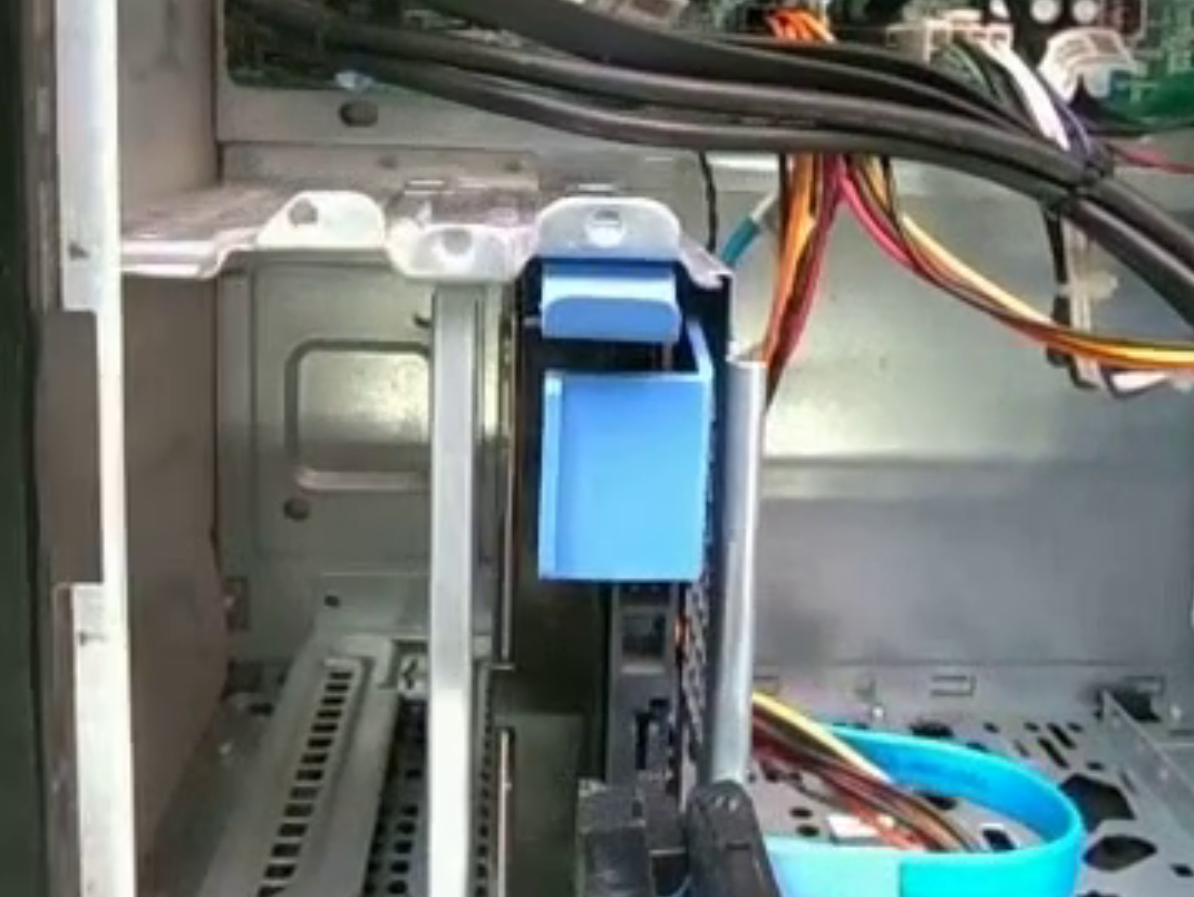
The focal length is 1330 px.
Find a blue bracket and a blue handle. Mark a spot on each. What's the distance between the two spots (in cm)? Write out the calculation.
Blue bracket: pixel (627, 436), depth ≈ 16.4 cm
Blue handle: pixel (938, 888), depth ≈ 15.7 cm
Gap in the image plane ≈ 6.5 cm
Depth gap = 16.4 - 15.7 = 0.7 cm
Straight-line distance = √(gap in the image plane² + depth gap²) = √(6.5² + 0.7²) = 6.5 cm
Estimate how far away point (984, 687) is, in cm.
33.7
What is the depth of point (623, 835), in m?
0.142
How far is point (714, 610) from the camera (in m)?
0.179
